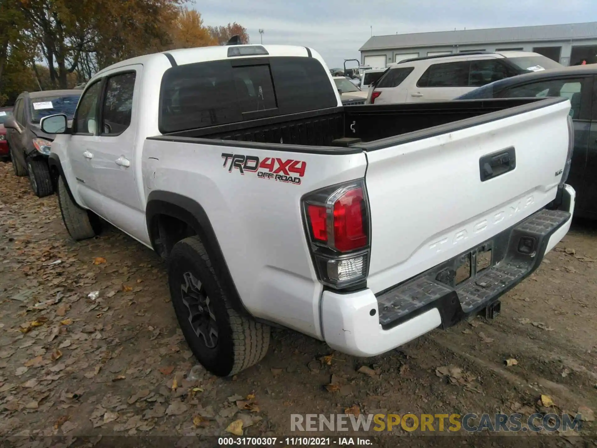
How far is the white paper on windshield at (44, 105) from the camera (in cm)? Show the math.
Edge pixels: (33, 106), (52, 104)
Actual size ≈ 36.0 cm
Size in pixels = sqrt((52 - 33)^2 + (106 - 104)^2) = 19 px
Focal length ≈ 450 px
Distance = focal length * actual size / size in pixels = 450 * 36.0 / 19 = 852.6 cm
